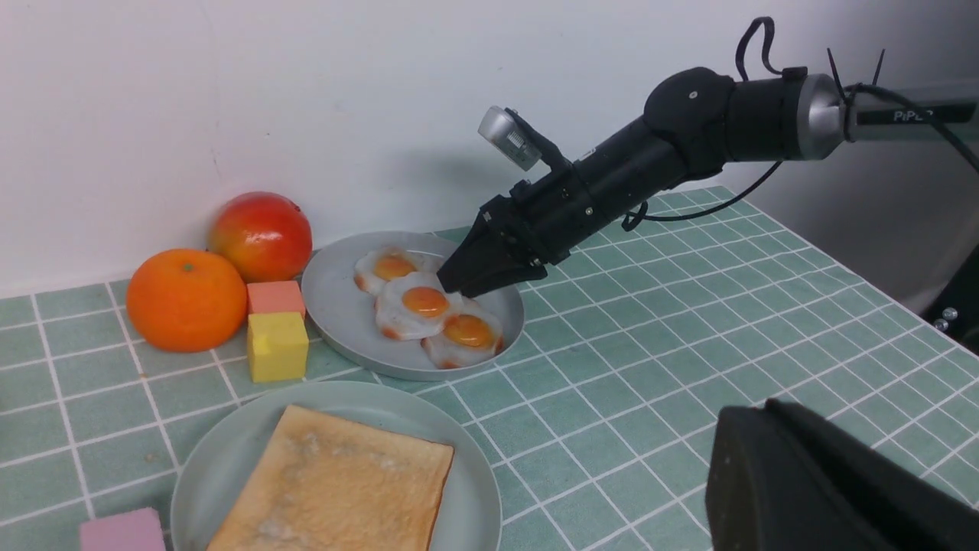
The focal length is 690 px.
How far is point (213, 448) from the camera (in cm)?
42.1
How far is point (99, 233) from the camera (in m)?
0.517
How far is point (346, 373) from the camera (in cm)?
51.5
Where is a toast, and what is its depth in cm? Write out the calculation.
Position in the image: (345, 484)
Endpoints: (249, 477), (434, 525)
Size in the image = sqrt((434 - 249)^2 + (525 - 477)^2) = 191 px
Actual size ≈ 11.0 cm
Depth = focal length * actual size / size in the image = 690 * 11.0 / 191 = 39.7 cm
